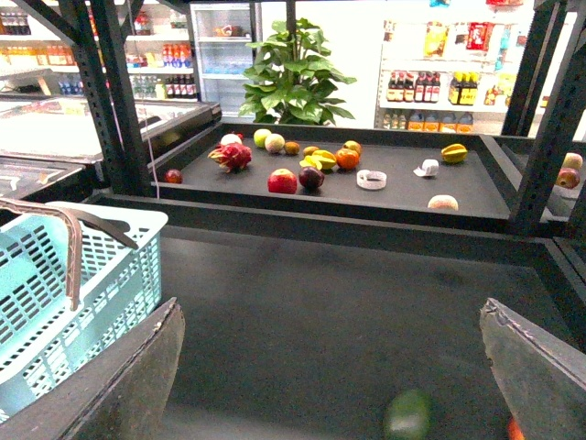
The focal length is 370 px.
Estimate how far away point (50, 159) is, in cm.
105.6
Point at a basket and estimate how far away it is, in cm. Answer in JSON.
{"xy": [92, 293], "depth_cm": 47.4}
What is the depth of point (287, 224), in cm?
90.8
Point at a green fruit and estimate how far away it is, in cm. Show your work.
Position in the image: (406, 413)
Opposite edges: (385, 414), (430, 414)
Size in the image = 430 - 385 = 45 px
Real size: about 6.0 cm
Depth = focal length * real size / size in the image = 370 * 6.0 / 45 = 49.3 cm
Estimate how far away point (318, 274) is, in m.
0.81
